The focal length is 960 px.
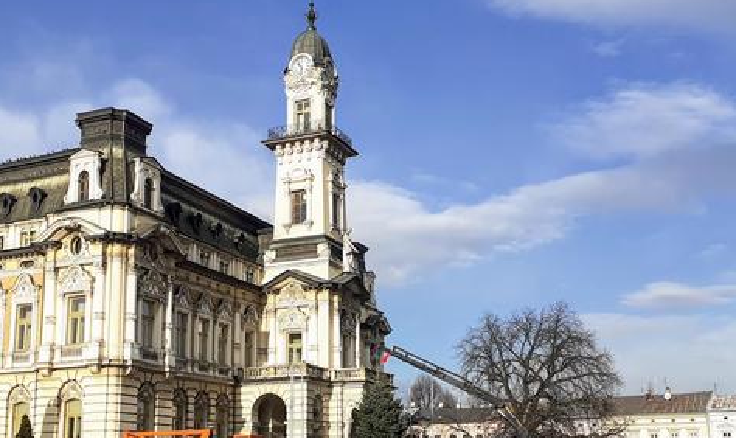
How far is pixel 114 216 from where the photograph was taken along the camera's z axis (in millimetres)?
50258

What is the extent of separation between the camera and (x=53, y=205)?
53.0 meters

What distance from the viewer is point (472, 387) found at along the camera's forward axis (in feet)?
224

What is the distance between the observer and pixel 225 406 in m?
58.6

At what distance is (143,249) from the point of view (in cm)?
5082

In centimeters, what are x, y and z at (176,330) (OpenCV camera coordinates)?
(-1097, 635, 5459)

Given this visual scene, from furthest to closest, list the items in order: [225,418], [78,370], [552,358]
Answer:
[552,358] > [225,418] > [78,370]

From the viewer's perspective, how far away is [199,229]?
5938cm

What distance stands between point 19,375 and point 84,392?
509 cm

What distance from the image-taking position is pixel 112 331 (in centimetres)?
4893

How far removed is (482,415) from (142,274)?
121 feet

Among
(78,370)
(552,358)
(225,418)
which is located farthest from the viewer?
(552,358)

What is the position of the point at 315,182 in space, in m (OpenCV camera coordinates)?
(-3.53, -2.47, 65.27)

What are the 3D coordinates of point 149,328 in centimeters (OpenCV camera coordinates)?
(-1188, 596, 5194)

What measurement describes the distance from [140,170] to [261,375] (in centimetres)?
1548

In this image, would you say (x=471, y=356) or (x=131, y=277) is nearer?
(x=131, y=277)

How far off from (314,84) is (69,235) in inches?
883

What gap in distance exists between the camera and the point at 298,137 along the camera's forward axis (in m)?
65.8

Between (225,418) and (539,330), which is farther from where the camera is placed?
(539,330)

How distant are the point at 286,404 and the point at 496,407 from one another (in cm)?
1678

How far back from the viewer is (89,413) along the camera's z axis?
4803 centimetres

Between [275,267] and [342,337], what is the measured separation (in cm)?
657
